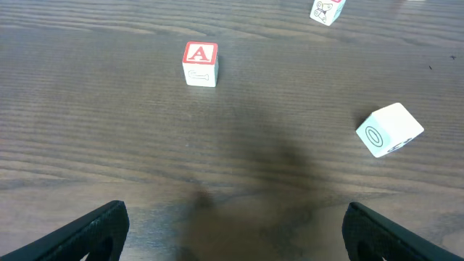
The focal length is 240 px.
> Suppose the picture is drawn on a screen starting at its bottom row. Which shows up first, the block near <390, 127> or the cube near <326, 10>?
The block.
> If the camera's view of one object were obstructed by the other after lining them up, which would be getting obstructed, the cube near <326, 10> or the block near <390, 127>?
The cube.
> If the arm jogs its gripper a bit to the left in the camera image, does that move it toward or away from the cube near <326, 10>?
Away from.
